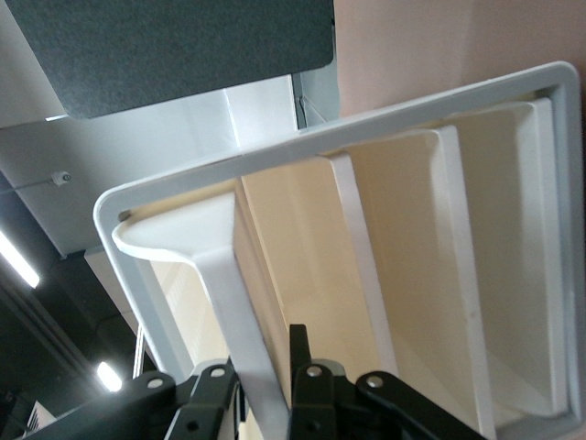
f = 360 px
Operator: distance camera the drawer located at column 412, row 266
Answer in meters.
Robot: Its depth is about 0.306 meters.
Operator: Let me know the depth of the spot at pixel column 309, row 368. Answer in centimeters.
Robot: I'd say 12.1 centimeters.
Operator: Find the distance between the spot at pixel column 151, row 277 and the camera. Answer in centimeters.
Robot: Approximately 20.0 centimeters.
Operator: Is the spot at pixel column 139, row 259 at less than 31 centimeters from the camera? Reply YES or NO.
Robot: YES
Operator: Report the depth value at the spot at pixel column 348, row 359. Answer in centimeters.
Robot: Depth: 32.8 centimeters.
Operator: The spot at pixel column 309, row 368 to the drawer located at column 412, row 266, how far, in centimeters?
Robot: I'd say 20.9 centimeters.
